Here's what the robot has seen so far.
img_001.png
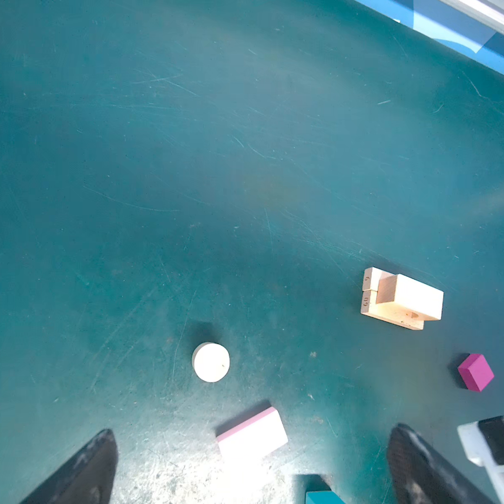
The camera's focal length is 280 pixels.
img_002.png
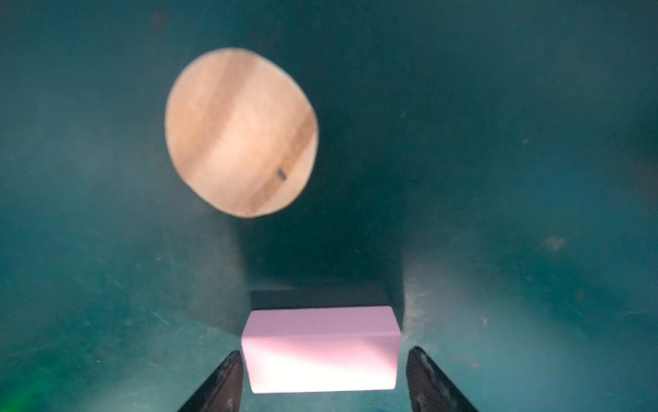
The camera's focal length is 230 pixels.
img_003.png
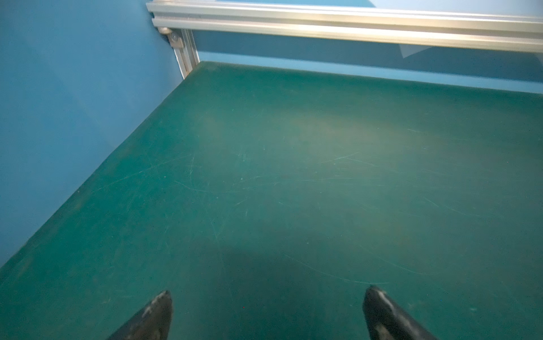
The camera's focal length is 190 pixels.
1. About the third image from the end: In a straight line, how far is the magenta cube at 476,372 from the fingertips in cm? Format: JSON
{"estimate_cm": 36}
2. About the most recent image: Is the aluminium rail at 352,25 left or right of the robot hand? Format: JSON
{"estimate": "right"}
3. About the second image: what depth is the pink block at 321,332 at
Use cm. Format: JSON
{"estimate_cm": 9}
